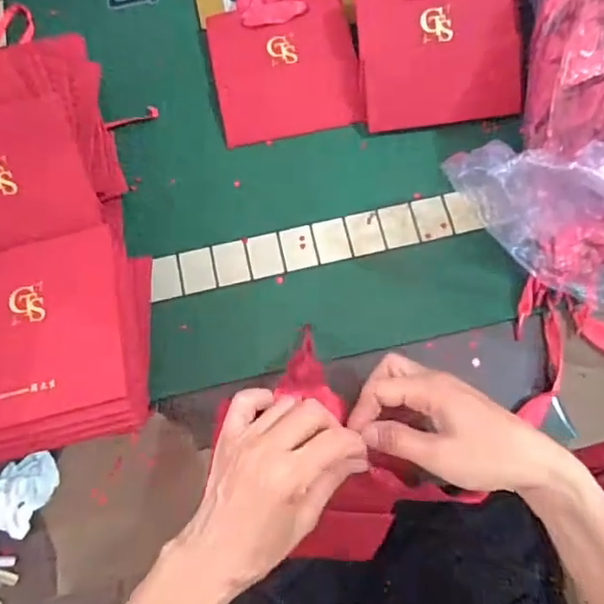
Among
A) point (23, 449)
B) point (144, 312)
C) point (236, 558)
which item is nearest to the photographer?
point (236, 558)

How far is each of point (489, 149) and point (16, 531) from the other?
45.6 cm

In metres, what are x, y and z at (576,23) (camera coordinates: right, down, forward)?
(0.201, -0.204, 0.396)

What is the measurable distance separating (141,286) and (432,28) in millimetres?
348

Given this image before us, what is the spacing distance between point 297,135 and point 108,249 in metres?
0.207

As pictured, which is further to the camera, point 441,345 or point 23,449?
point 441,345

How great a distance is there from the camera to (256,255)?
1.633 feet

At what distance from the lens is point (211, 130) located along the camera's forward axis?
528 millimetres

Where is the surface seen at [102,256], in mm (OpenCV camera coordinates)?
(-156, -36, 429)

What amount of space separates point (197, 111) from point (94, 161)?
0.118 meters

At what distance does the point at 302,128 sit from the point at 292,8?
123 mm

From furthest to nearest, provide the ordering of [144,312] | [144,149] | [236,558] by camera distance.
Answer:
[144,149] → [144,312] → [236,558]

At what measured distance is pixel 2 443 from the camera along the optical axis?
40.4cm

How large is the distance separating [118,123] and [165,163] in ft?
0.188

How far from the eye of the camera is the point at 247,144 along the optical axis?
0.517 m

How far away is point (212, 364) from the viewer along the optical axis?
0.487 m

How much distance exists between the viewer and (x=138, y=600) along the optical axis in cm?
34.3

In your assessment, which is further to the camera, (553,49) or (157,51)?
(157,51)

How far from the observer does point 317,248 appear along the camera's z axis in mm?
498

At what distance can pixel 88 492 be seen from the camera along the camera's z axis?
0.458m

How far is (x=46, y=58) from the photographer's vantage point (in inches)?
17.20

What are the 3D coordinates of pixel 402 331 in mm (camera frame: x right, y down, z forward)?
(87, 24, 492)

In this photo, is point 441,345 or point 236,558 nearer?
point 236,558
